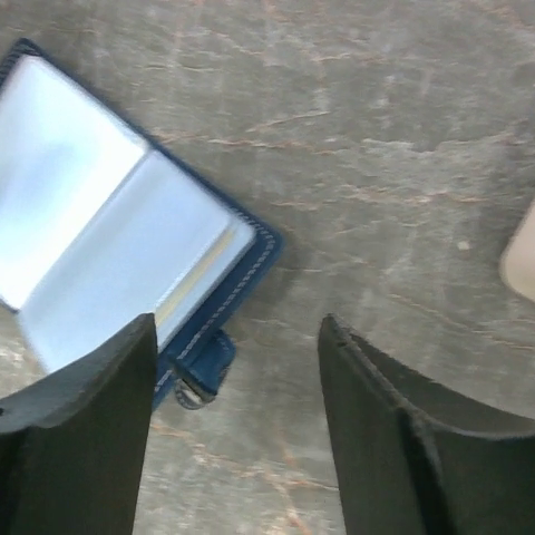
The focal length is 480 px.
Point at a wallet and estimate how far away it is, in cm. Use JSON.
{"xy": [83, 223], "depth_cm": 21.4}
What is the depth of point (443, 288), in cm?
20.5
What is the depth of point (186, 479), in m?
0.215
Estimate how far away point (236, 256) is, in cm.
19.4
